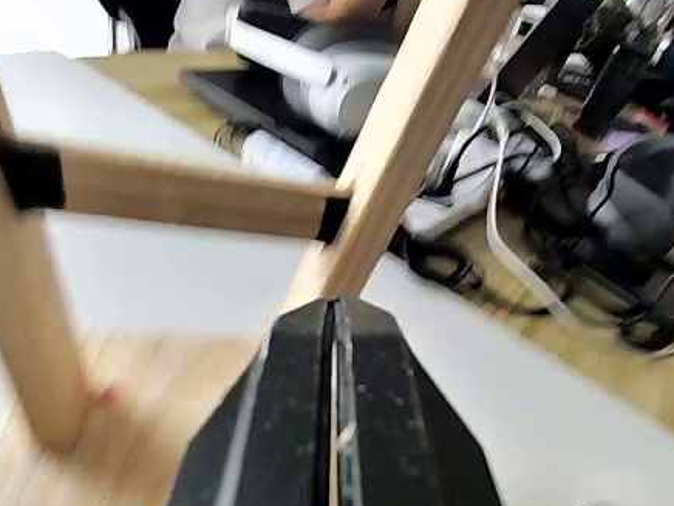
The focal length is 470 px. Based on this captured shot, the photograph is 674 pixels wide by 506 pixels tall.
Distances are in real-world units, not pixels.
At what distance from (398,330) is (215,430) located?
0.109ft

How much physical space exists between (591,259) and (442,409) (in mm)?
531

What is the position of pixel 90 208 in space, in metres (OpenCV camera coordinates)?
(-0.072, -0.013, 0.138)

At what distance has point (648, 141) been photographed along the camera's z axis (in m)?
0.596

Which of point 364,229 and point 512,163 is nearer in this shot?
point 364,229

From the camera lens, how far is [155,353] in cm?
26.7

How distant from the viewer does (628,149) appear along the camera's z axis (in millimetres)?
589

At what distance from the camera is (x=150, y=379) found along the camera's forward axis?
248mm

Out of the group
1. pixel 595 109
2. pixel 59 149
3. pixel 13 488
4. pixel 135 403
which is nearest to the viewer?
pixel 59 149

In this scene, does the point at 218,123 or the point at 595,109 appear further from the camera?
the point at 595,109

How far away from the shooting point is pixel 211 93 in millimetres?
603

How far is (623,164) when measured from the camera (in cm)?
58.8

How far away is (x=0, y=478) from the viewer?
0.194 metres

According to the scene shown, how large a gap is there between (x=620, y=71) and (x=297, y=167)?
84.5 centimetres

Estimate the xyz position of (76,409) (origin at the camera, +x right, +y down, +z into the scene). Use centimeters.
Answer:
(-11.9, 7.1, 21.1)

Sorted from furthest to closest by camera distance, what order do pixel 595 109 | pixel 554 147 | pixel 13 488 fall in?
pixel 595 109 → pixel 554 147 → pixel 13 488

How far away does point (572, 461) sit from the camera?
28.5cm

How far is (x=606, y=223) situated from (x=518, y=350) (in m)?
0.277

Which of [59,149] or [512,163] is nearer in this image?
[59,149]

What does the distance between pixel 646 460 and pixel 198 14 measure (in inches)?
44.99

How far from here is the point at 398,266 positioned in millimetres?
412

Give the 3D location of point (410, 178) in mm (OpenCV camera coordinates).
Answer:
(23, -23, 151)

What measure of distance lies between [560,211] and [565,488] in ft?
1.243
